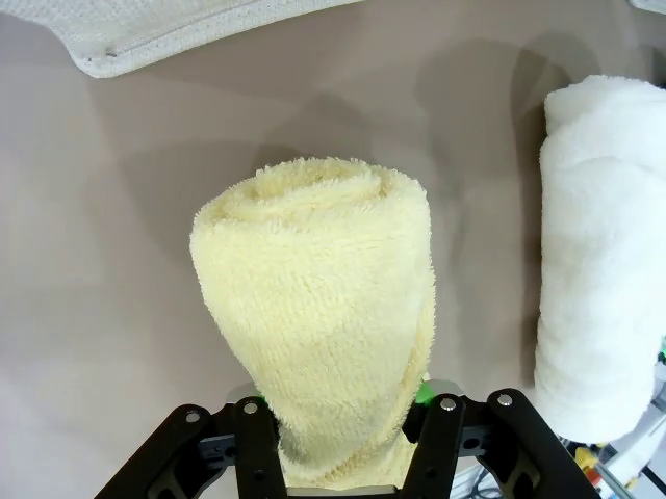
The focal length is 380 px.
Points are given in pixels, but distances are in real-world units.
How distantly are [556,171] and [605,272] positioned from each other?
0.053 metres

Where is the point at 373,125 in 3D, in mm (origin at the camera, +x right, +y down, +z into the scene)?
(18, -56, 155)

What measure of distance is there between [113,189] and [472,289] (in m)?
0.182

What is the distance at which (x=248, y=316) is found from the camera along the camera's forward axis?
92 millimetres

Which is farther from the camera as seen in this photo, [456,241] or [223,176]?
[456,241]

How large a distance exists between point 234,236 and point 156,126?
0.270 ft

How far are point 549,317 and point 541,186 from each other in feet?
0.241

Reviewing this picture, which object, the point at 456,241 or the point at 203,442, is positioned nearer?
the point at 203,442

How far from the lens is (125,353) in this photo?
160 mm

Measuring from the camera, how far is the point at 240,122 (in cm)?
14.2

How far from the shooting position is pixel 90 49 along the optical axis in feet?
0.320

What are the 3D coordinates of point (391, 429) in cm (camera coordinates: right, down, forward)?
(1.9, 5.5, 11.0)

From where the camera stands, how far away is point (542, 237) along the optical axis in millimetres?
183

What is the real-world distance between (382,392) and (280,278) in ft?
0.147

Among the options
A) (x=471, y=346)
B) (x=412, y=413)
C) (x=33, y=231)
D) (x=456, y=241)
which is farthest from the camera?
(x=471, y=346)

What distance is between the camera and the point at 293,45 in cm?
13.6

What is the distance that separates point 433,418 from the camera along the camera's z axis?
3.80 inches

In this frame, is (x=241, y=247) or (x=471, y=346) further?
(x=471, y=346)

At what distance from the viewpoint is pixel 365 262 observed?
88 mm

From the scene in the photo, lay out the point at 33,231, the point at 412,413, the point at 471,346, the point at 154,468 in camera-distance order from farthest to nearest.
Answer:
the point at 471,346 > the point at 33,231 > the point at 412,413 > the point at 154,468

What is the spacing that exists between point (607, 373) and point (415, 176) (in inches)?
6.08

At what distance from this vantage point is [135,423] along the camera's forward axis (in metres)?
0.173

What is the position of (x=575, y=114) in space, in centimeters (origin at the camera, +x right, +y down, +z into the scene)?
(10.5, -6.1, 13.0)
